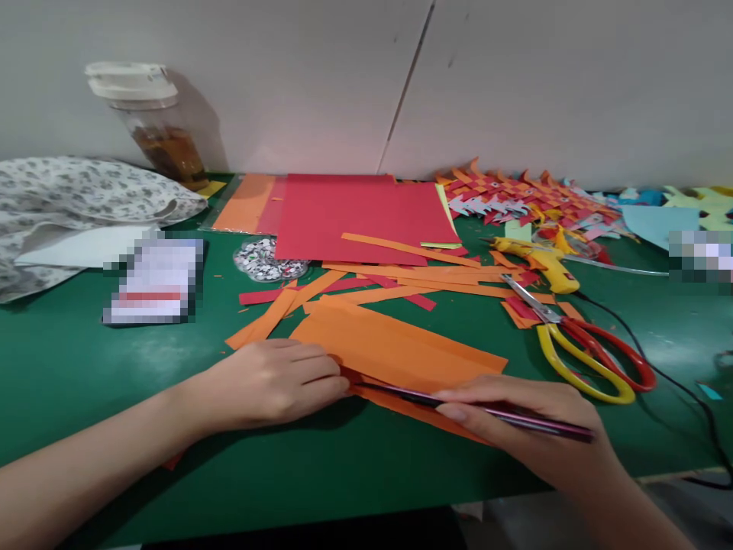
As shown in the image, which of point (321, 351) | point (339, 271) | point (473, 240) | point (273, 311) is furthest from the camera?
point (473, 240)

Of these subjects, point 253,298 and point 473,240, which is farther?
point 473,240

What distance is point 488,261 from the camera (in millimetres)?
384

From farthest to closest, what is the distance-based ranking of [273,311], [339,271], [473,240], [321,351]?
1. [473,240]
2. [339,271]
3. [273,311]
4. [321,351]

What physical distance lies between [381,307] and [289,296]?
0.361ft

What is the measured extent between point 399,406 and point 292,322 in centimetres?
14.2

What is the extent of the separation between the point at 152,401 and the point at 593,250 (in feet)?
2.085

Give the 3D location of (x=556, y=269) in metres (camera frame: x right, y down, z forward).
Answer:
(0.263, -0.010, 0.373)

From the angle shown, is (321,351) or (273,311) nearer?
(321,351)

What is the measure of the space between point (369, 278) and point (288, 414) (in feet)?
0.684

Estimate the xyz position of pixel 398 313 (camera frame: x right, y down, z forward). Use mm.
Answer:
(36, 60, 283)

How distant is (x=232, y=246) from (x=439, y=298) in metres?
0.288

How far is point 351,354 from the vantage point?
223mm

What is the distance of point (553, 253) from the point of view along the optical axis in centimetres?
39.1

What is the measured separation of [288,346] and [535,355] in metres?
0.270

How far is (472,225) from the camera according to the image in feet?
1.473

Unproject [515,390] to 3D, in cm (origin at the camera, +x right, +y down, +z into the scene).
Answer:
(9.5, 9.9, 16.7)

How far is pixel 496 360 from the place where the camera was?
260 millimetres

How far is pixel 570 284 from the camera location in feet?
1.164

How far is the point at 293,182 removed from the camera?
43.9 centimetres

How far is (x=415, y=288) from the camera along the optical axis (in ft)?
1.039

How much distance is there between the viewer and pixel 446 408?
0.534ft
